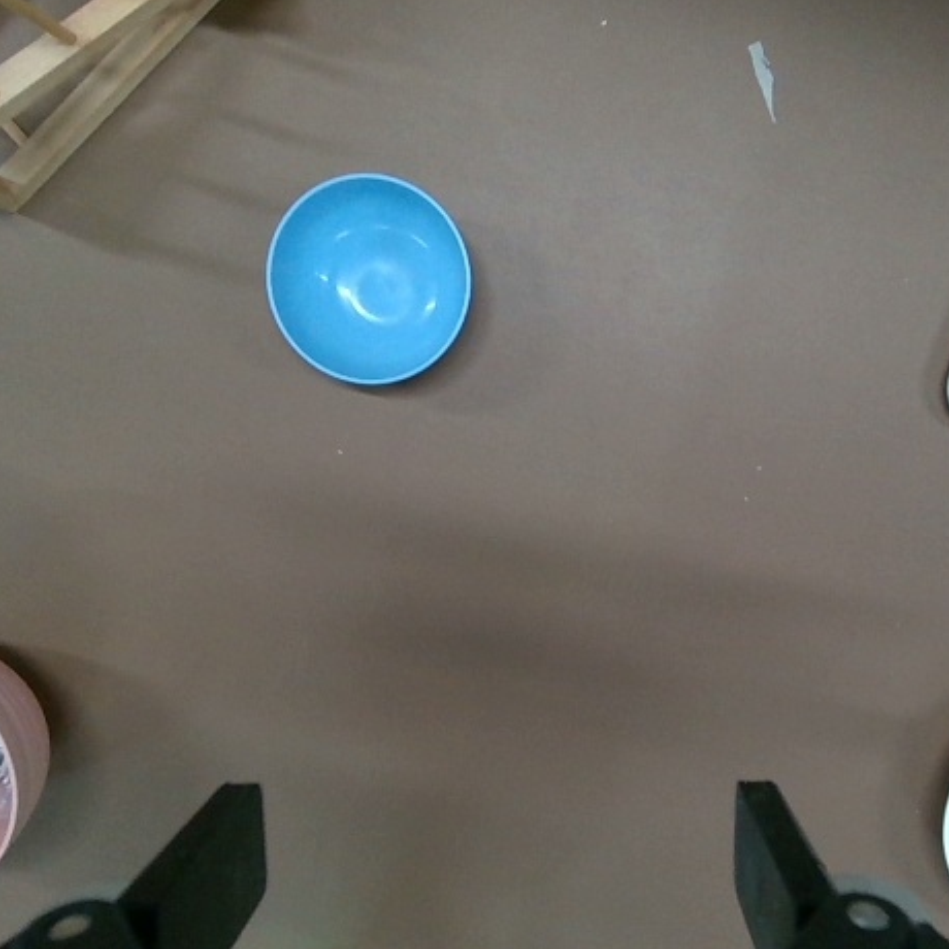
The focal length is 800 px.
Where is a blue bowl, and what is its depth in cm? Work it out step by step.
Position in the image: (370, 279)
Opposite edges: (369, 174), (369, 382)
Apparent span = 382 - 174 = 208 px
True span ≈ 13.5 cm
Distance from the camera = focal length × true span / apparent span = 800 × 13.5 / 208 = 51.9 cm
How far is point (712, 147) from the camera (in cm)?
54.7
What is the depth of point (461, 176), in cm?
55.2
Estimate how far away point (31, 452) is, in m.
0.59
